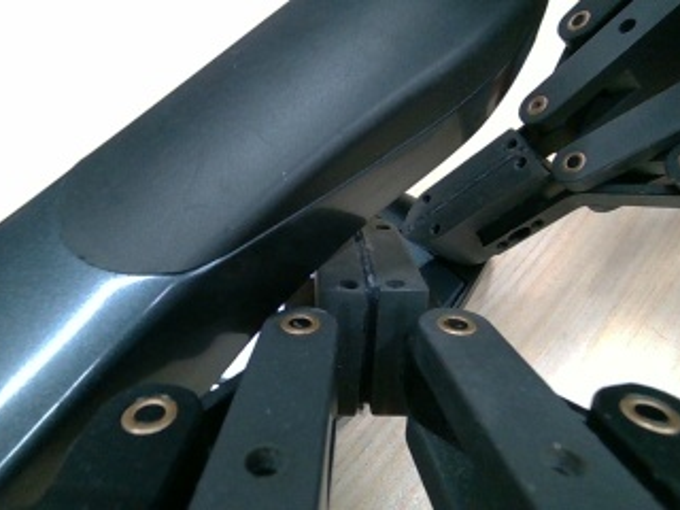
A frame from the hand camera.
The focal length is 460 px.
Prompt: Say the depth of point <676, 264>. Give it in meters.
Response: 0.166 m

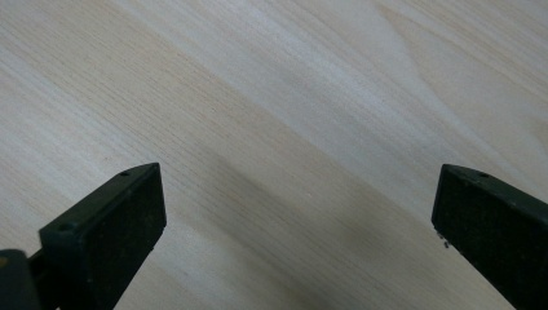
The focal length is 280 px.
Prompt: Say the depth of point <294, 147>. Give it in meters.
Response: 0.123 m

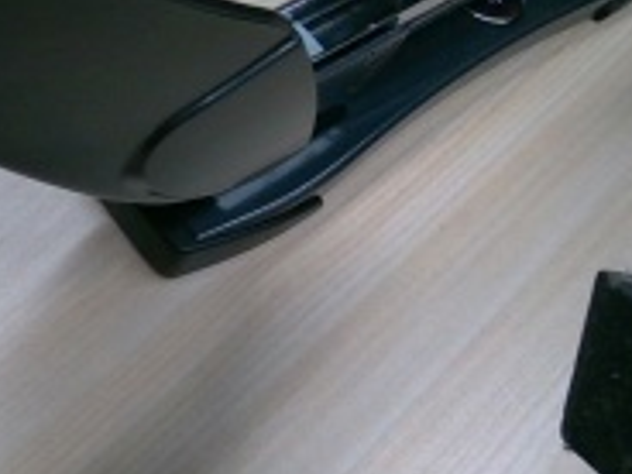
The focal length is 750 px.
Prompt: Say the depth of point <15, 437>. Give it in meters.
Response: 0.162 m

